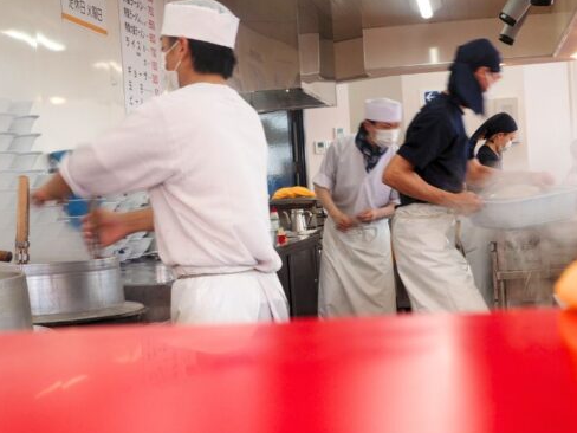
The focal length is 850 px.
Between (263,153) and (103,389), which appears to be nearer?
(103,389)

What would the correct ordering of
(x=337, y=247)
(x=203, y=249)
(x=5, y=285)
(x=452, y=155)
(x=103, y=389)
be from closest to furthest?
(x=103, y=389)
(x=5, y=285)
(x=203, y=249)
(x=452, y=155)
(x=337, y=247)

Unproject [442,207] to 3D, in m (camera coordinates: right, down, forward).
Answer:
(0.68, -0.04, 3.72)

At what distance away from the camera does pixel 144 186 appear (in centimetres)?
220

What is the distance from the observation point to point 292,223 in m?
6.16

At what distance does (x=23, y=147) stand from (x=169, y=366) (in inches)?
123

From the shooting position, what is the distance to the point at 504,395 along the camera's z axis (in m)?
0.58

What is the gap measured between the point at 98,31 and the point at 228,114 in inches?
113

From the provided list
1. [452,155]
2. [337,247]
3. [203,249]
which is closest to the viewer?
[203,249]

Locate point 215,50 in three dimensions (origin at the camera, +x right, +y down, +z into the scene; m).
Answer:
(-0.20, -0.46, 2.36)

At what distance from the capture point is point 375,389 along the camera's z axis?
0.61 meters

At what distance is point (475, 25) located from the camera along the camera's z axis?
925 cm

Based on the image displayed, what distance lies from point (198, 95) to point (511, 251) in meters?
3.15

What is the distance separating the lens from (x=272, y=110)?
6747 millimetres

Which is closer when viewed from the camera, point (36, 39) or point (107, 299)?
point (107, 299)

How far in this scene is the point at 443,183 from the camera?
3.65 m

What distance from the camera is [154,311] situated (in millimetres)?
3105

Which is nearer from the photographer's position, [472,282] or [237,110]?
[237,110]

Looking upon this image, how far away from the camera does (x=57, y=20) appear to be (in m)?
4.41

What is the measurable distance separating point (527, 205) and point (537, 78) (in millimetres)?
6464

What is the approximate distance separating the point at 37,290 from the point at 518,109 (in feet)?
26.4

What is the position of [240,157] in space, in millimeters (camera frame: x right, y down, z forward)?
(-126, -154, 2234)

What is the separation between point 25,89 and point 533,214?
8.03 ft
